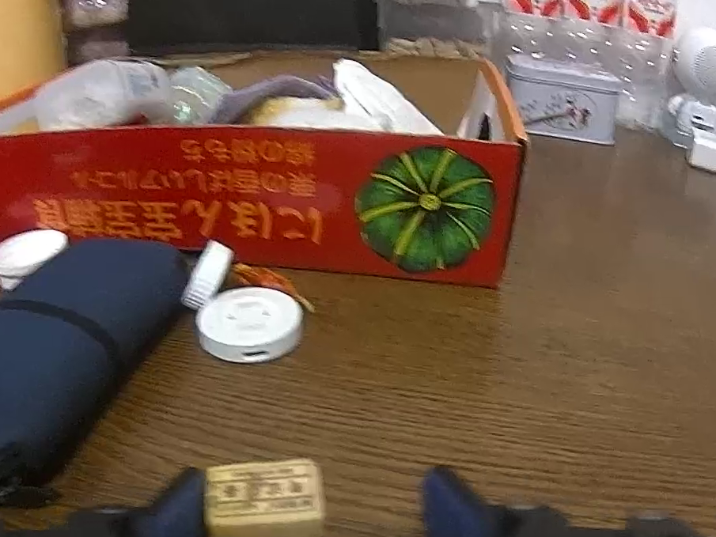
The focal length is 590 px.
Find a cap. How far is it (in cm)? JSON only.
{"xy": [252, 324], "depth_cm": 22.7}
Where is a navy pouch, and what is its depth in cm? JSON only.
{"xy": [2, 406], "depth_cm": 15.7}
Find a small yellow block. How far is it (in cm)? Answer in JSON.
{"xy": [252, 502], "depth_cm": 15.4}
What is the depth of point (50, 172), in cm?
26.6
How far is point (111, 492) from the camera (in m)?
0.17
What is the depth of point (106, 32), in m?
0.56
